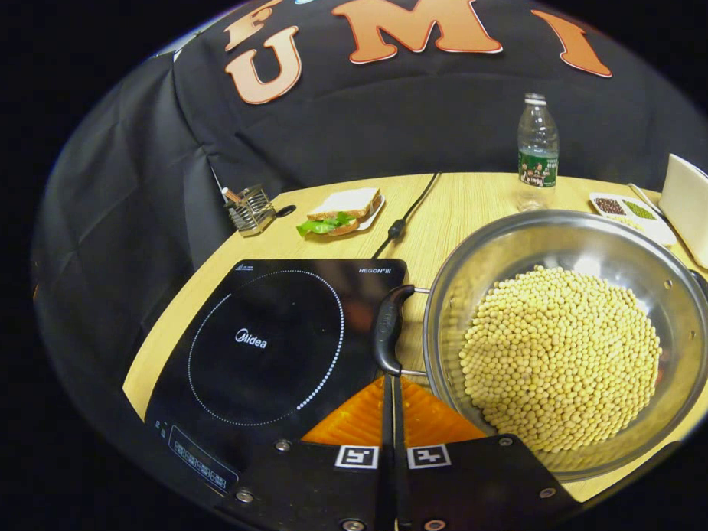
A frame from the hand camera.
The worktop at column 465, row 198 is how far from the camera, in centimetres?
about 40.0 centimetres

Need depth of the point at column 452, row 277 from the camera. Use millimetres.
about 176 millimetres

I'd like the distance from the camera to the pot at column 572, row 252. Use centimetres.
about 18.2 centimetres

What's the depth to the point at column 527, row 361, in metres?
about 0.141 metres

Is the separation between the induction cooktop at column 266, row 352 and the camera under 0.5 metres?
yes

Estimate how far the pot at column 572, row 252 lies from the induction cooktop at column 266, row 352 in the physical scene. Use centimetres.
about 33.0 centimetres

